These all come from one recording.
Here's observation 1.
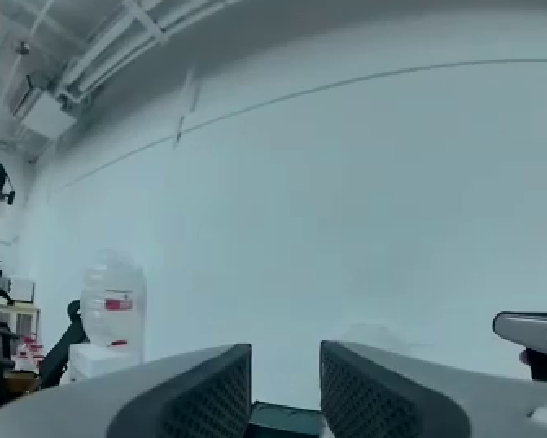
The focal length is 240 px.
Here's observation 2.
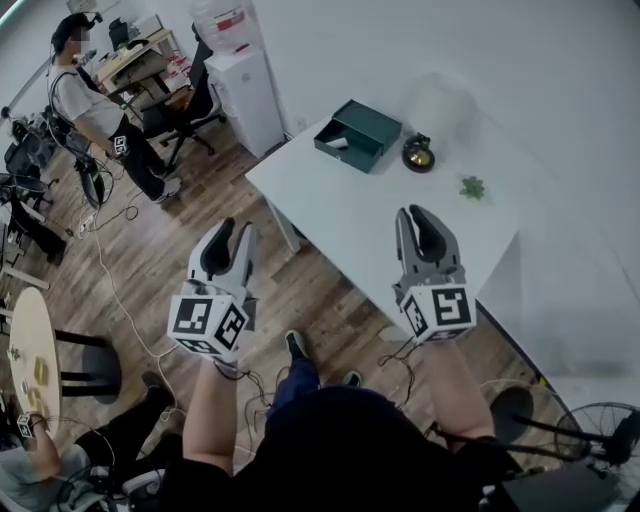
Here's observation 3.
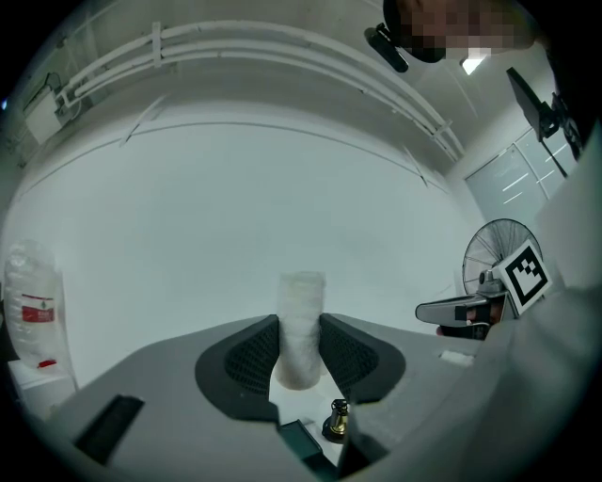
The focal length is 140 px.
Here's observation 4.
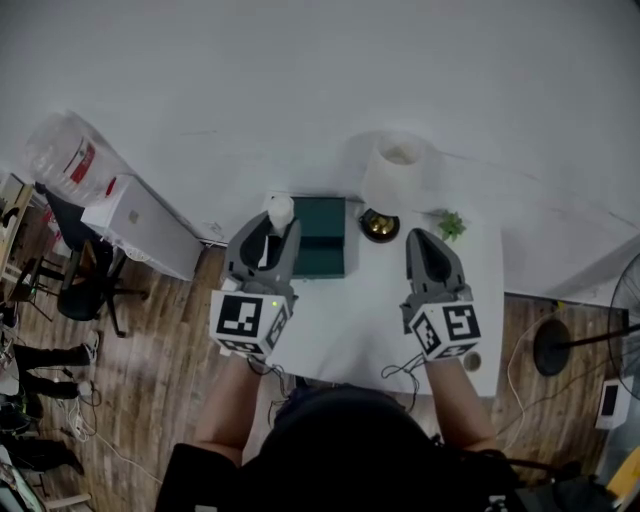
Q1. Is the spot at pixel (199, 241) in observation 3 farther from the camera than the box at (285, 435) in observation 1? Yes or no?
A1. No.

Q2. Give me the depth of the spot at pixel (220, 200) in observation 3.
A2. 49.3 cm.

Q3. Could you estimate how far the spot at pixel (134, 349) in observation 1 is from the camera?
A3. 117.1 cm.

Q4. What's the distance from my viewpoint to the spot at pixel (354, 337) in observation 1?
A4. 75.1 cm.

